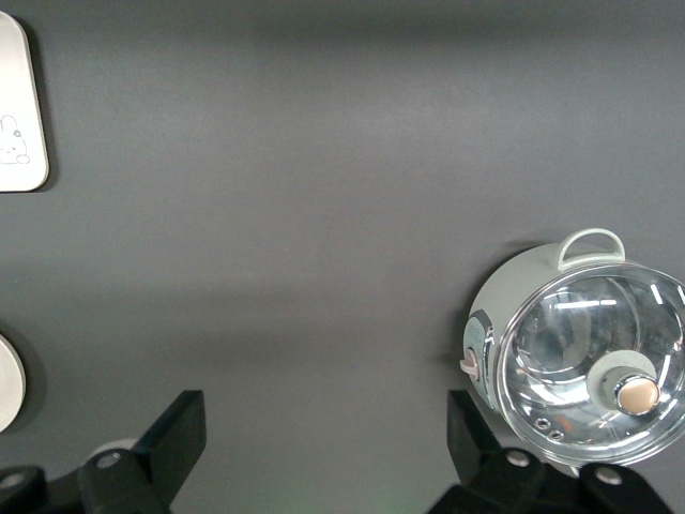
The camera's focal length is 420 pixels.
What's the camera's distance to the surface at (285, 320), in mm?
589 mm
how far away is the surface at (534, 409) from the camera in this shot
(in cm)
48.7 cm
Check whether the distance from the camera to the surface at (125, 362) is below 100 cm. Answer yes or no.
yes
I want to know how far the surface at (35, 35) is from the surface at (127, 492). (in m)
0.645 m
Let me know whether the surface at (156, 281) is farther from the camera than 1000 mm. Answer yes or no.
no
